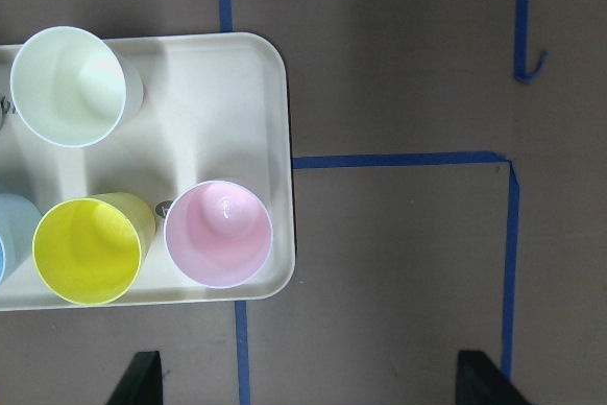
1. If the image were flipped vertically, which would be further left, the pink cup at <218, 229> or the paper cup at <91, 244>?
The paper cup.
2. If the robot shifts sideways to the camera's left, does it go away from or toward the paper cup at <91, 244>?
Toward.
